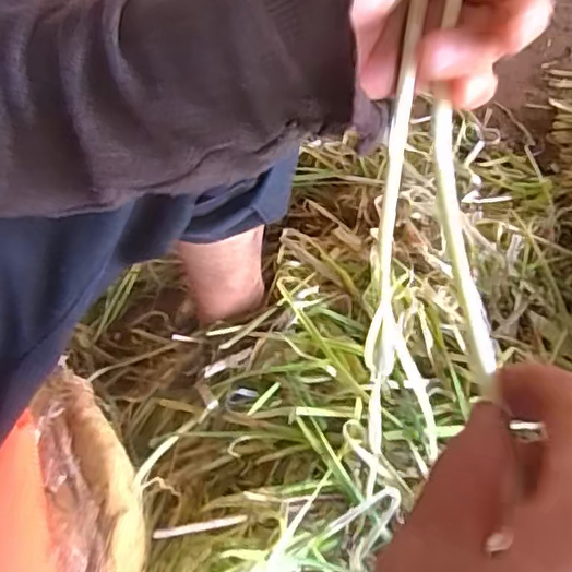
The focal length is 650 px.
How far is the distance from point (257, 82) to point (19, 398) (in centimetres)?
31.2

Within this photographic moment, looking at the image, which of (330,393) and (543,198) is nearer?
(330,393)

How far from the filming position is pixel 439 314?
592mm

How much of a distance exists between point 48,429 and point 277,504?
0.191 m

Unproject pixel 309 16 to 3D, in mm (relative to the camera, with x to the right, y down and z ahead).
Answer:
(8, -93, 208)

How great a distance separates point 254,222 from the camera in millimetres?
469

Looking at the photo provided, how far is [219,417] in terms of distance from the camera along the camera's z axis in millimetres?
594

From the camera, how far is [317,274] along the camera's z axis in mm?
649

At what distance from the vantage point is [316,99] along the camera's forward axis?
24.2 cm

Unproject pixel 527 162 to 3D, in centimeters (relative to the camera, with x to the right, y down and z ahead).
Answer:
(31.3, -16.3, 80.9)

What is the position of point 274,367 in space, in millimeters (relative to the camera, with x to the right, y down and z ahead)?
(-9, 63, 584)

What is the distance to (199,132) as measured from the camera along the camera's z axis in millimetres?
270

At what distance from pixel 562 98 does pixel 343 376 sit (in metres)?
0.544

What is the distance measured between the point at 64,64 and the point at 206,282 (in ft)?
1.038

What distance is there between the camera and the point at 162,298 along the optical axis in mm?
804

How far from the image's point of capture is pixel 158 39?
0.804 ft

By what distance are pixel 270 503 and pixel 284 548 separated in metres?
0.034

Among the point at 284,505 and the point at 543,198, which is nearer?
the point at 284,505

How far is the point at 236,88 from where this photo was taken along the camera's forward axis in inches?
9.63

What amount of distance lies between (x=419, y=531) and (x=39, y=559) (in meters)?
0.400
